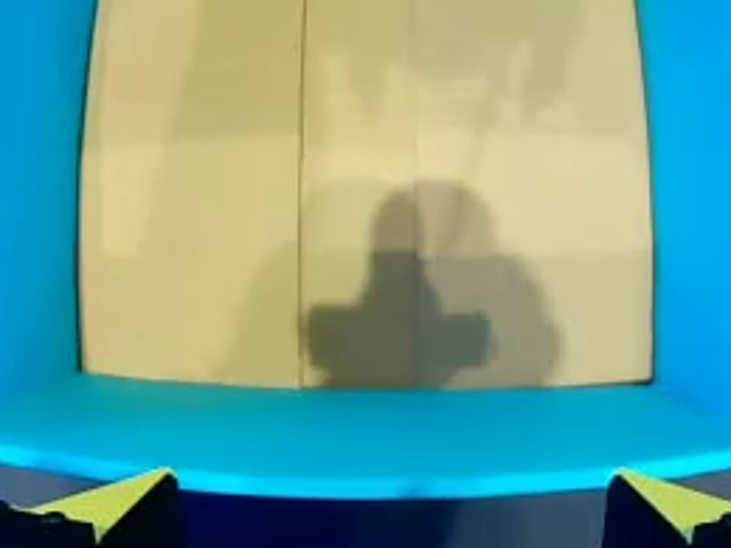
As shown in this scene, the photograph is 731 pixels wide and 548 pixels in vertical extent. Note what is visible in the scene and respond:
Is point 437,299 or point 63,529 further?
point 437,299

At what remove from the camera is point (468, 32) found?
0.332 meters

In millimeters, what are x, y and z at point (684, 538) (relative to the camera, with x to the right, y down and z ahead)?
(46, 39, 72)

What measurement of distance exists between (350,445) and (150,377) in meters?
0.164

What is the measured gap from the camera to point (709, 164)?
0.257m

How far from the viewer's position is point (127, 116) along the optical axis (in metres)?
0.342

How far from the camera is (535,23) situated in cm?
33.0

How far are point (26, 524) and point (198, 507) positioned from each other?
308mm

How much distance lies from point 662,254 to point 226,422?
259mm

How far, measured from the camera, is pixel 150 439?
0.784ft

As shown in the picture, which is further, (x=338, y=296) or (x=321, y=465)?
(x=338, y=296)

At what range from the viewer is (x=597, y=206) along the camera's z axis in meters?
0.333

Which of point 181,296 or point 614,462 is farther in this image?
point 181,296

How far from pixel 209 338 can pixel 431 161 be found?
16.7 cm

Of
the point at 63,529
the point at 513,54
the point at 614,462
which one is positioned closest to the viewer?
the point at 63,529

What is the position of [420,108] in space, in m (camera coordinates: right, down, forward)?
(0.031, -0.096, 0.336)

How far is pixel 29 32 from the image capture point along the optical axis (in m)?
0.274

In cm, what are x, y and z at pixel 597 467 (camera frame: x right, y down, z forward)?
(8.6, 7.4, 20.3)

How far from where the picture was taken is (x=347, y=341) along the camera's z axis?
13.46 inches

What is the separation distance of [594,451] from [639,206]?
0.571ft

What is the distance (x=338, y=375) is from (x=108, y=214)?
173 mm

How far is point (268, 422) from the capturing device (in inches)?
10.72

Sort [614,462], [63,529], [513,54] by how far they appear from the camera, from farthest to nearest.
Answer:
[513,54]
[614,462]
[63,529]
